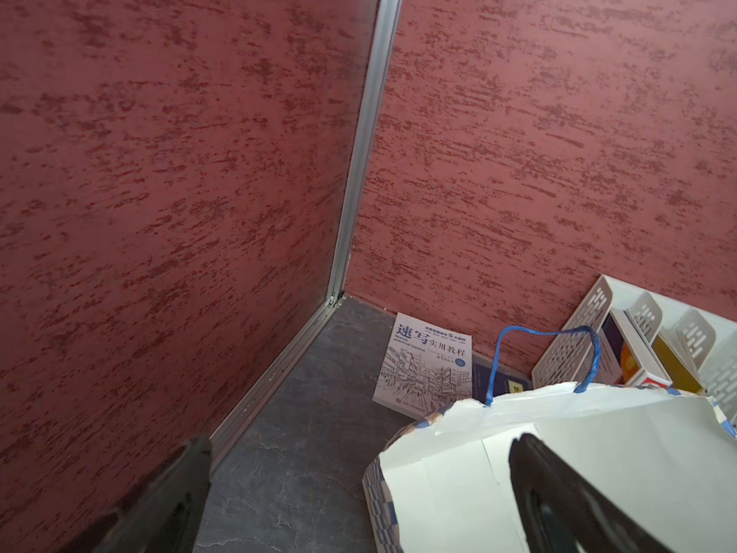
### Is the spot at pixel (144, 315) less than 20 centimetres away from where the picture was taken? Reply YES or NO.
NO

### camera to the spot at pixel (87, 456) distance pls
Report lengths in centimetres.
29.9 centimetres

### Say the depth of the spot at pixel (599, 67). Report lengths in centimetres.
49.1 centimetres

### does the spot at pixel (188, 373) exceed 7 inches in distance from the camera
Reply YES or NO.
YES

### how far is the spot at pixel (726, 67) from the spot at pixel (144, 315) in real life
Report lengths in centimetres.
80.1 centimetres

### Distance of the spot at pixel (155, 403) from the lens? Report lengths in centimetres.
36.1 centimetres

